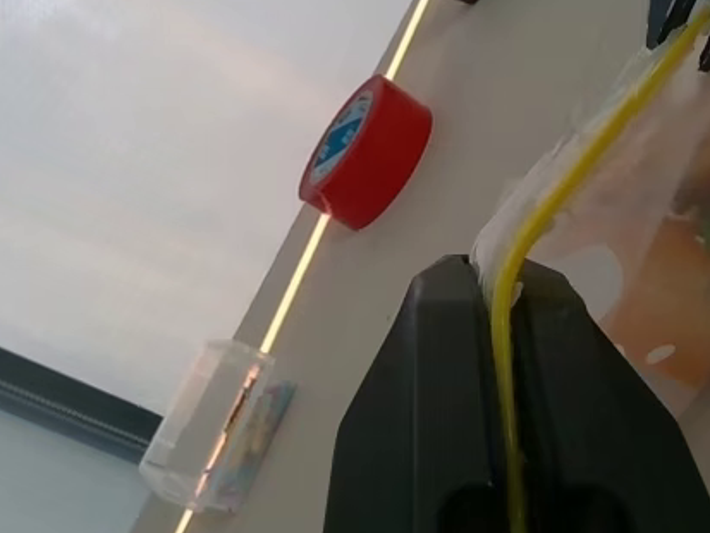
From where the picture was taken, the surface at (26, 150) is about 75 centimeters away.
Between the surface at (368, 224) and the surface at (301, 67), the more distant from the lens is the surface at (301, 67).
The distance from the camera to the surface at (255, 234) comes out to 83 centimeters.
